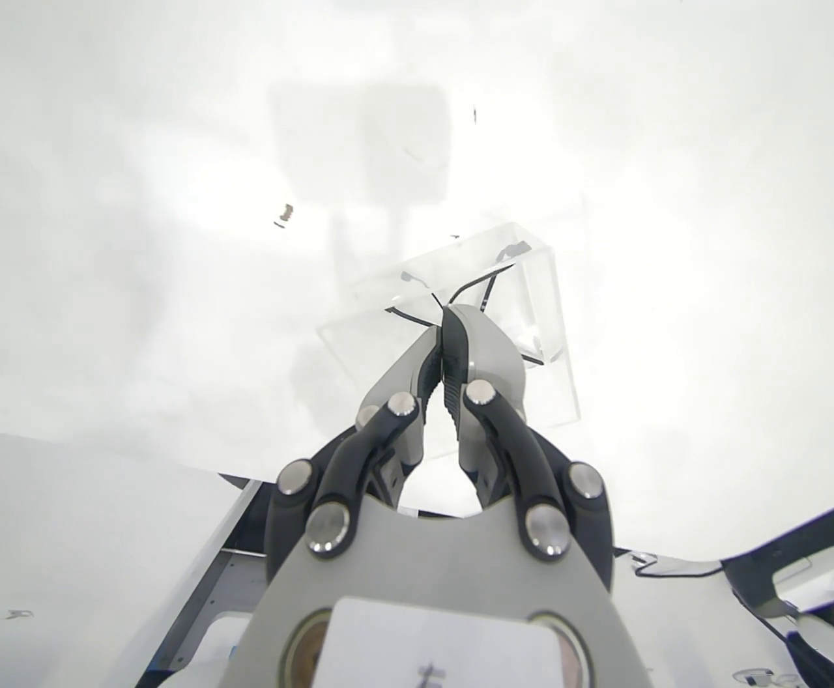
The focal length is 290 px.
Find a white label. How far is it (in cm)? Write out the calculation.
Position in the image: (374, 644)
Opposite edges: (324, 642), (558, 642)
Span in pixels = 558 − 324 = 234 px
Actual span ≈ 3.5 cm
Distance = focal length × actual span / span in pixels = 290 × 3.5 / 234 = 4.3 cm
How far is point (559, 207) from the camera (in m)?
0.13
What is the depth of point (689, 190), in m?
0.13
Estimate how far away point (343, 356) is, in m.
0.17
